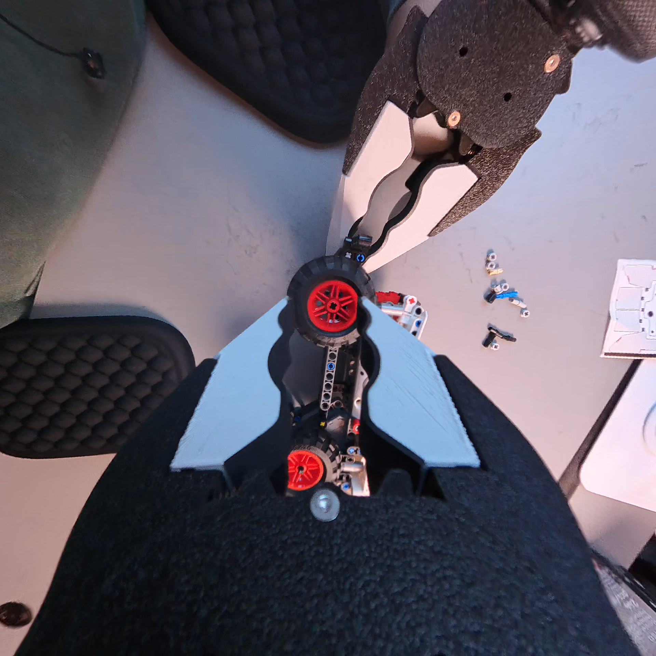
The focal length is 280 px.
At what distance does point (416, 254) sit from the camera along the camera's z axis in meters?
0.265

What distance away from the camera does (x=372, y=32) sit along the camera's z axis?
21.1 cm

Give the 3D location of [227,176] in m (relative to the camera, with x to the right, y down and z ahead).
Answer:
(-0.087, -0.130, 0.236)

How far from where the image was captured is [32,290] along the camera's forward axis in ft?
0.788

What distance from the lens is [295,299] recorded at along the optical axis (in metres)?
0.159

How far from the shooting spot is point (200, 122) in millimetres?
226

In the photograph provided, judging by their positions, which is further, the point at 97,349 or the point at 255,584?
the point at 97,349

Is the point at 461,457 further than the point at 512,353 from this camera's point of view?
No

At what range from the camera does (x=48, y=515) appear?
27.5 centimetres

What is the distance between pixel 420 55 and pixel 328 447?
227 millimetres

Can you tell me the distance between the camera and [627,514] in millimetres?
353

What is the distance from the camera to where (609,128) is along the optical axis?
26.0cm

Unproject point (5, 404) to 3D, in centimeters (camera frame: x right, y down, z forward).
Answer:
(-27.3, 6.4, 23.3)

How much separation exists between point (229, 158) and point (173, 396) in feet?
0.749

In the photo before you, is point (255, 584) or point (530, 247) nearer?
point (255, 584)

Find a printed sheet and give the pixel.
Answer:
[631, 312]

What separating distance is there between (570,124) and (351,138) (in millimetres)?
250

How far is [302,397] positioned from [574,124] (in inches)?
14.39
